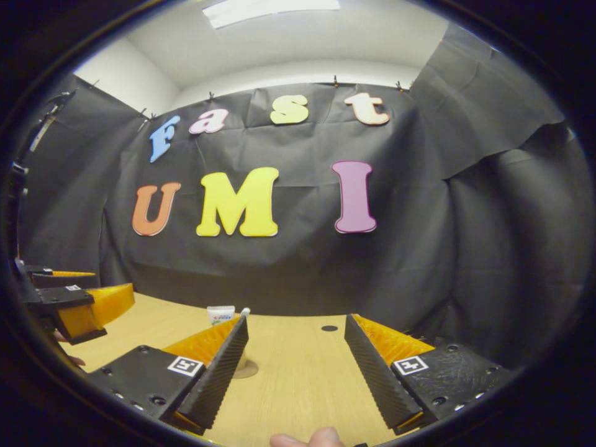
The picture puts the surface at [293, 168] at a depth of 82.2 cm.
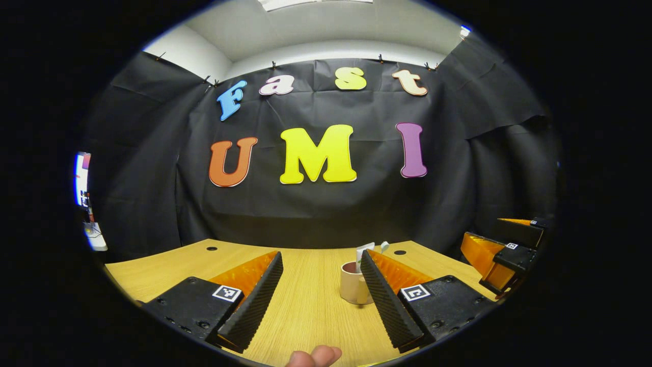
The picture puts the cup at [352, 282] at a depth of 24.5 cm.
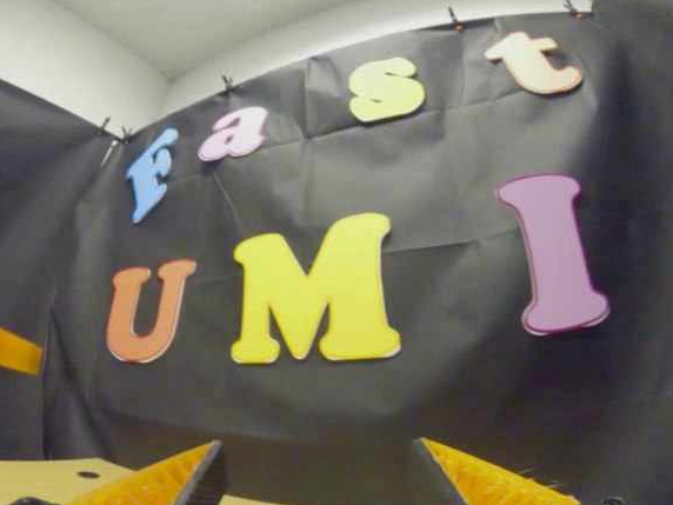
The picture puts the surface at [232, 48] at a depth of 219.4 cm.
